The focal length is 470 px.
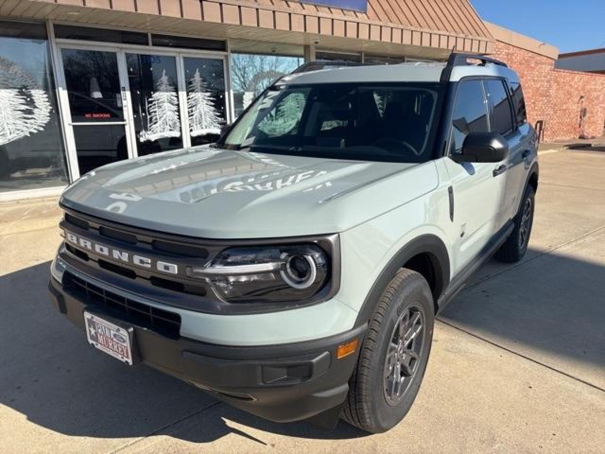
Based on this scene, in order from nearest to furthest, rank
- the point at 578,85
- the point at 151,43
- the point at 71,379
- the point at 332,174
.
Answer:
the point at 332,174 → the point at 71,379 → the point at 151,43 → the point at 578,85

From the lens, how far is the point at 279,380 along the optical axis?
186cm

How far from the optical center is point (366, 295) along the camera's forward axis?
2.02m

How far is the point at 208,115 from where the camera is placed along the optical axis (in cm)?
952

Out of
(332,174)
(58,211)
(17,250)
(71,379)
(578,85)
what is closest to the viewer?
(332,174)

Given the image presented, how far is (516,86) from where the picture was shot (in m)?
4.78

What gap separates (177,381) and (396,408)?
135 centimetres

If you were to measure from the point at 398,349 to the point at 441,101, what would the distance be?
1576 mm

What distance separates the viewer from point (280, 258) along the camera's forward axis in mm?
1881

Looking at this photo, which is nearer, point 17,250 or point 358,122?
point 358,122

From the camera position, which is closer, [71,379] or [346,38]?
[71,379]

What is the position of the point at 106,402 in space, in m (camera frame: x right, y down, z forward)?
(-1.13, 1.02, 2.73)

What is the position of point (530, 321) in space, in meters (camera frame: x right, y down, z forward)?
(1.78, 0.74, 3.70)

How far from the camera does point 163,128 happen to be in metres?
8.91

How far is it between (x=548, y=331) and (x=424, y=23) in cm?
923

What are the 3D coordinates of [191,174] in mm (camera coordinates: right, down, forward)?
(-612, -289, 2605)

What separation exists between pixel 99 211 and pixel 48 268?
306 centimetres

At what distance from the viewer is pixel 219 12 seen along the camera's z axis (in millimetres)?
7340

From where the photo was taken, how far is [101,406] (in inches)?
106

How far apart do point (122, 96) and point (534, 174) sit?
665cm

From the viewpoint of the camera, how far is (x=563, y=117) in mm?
19656

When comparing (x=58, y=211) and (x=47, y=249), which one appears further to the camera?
(x=58, y=211)

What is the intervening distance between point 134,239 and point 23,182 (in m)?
6.74
